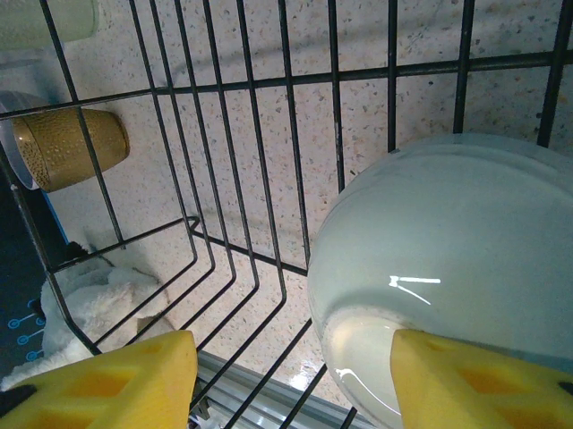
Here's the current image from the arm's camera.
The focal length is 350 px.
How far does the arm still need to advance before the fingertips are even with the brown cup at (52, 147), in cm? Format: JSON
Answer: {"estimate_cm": 21.6}
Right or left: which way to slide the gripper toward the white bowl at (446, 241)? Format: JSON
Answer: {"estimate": "right"}
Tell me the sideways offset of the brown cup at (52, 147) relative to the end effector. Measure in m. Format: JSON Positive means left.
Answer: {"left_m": 0.198}
